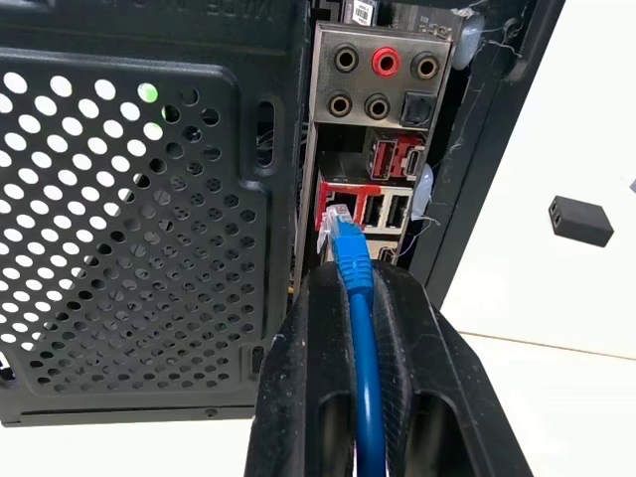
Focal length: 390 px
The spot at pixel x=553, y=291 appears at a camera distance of 11.5 in.
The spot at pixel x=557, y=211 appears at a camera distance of 14.1 in.
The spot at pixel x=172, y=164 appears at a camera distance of 4.6 in.
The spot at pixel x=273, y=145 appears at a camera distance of 4.7 in.
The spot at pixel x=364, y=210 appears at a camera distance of 5.4 in.
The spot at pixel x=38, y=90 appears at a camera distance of 4.0 in.
